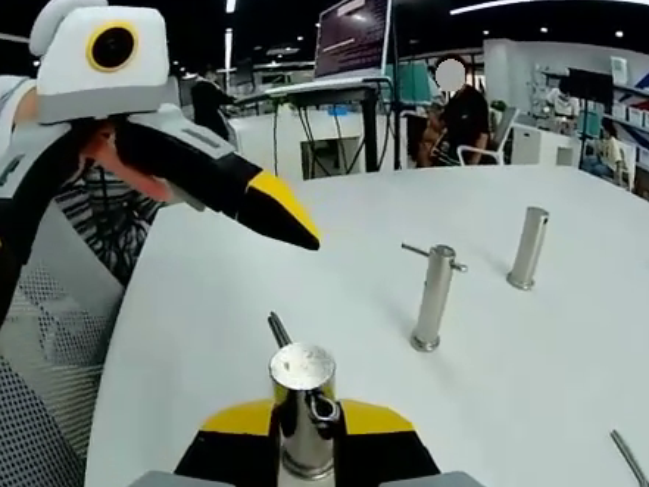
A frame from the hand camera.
Distance of point (323, 483) from the lens? In mm, please. No need to be exact. Just the number.
101
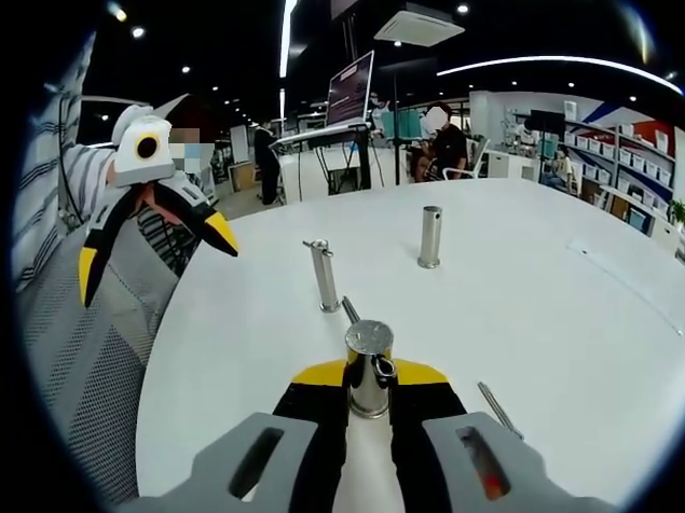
Distance of point (489, 100) from the lens? In mm, please. No need to be exact. Just the number.
3823
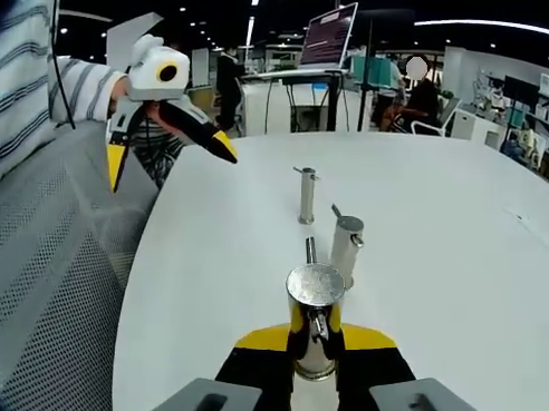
Distance of point (305, 353) from the lens? In mm, please. No need to be exact. Just the number.
83
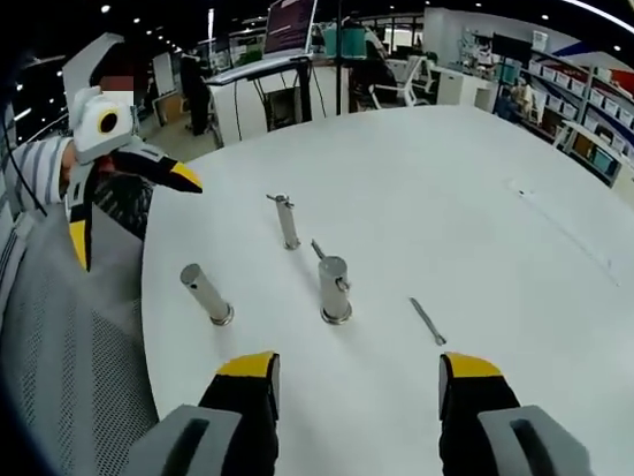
Distance of point (531, 360) from the lens? In mm, please. No need to be exact. Just the number.
133
